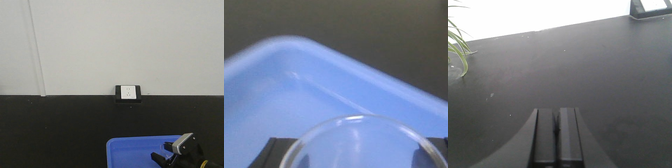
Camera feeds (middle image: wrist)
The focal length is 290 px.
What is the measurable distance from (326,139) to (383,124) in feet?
0.07

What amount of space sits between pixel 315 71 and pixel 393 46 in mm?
131

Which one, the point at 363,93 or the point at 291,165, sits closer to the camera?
the point at 291,165

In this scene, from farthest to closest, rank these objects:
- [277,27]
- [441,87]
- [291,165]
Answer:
1. [277,27]
2. [441,87]
3. [291,165]

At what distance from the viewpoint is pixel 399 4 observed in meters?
0.47

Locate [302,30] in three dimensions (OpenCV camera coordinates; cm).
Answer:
(-4.4, -7.0, 38.5)

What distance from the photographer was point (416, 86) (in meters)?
0.32

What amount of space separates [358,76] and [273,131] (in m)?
0.09

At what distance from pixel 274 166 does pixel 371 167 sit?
36 mm

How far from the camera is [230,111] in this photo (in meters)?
0.27

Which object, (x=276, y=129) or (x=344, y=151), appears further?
(x=276, y=129)

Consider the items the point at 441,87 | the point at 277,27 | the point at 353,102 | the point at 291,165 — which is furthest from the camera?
the point at 277,27

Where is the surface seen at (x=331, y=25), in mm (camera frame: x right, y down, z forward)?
(-6, -79, 399)

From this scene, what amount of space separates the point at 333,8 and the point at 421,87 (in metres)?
0.20

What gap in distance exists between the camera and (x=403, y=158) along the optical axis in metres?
0.10

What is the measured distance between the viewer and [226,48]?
0.34 m

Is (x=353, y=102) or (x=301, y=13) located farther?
(x=301, y=13)

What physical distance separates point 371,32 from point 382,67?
7.4 cm

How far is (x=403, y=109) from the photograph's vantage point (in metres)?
0.24

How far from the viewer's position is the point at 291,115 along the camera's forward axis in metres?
0.28

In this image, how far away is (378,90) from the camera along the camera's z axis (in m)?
0.25

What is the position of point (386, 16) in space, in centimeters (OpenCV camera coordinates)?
(7.6, -10.1, 43.1)

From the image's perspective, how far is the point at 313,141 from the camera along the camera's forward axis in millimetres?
105
